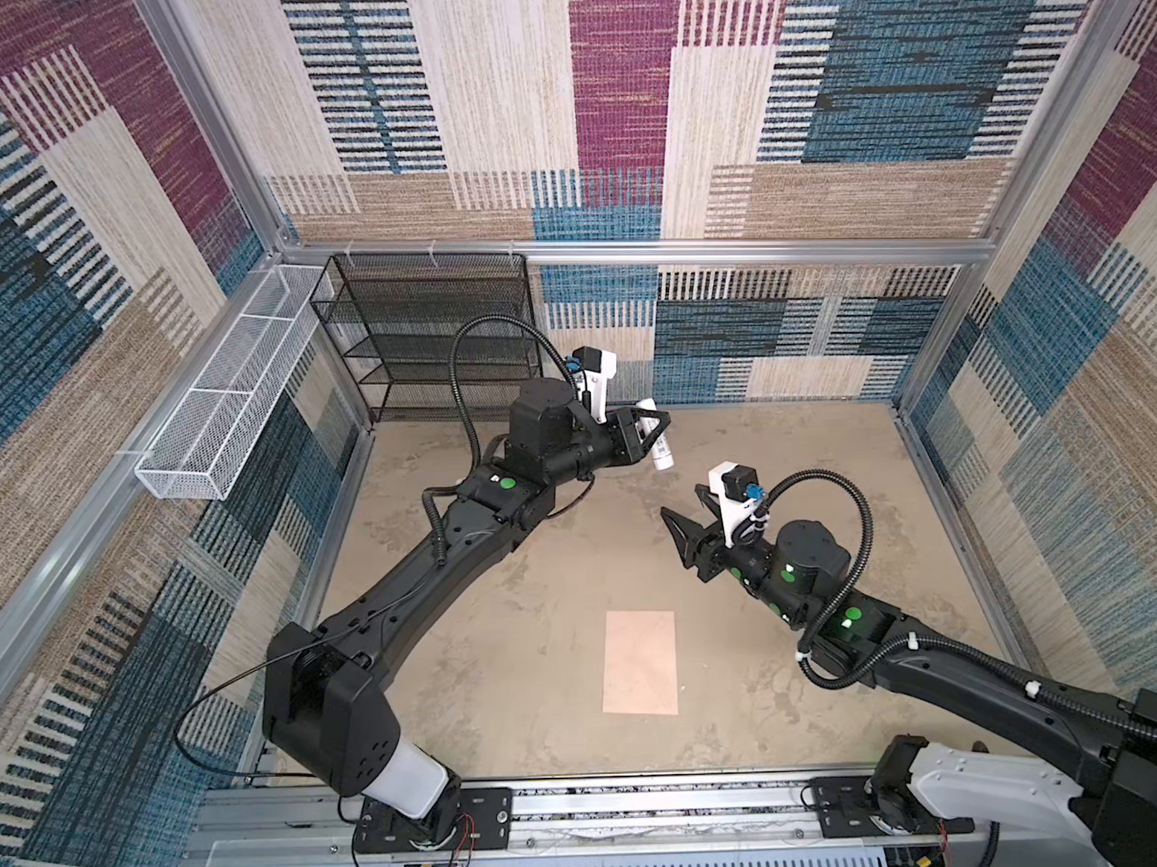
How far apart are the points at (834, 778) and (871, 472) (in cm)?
57.7
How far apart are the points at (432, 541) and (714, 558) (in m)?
0.314
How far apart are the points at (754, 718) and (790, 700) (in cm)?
6.1
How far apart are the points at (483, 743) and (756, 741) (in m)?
0.393
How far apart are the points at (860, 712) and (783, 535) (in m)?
0.444
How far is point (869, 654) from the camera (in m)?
0.533
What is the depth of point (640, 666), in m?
0.882
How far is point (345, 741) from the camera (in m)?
0.418
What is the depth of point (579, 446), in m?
0.641
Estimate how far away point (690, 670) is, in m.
0.874
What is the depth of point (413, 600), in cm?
47.3
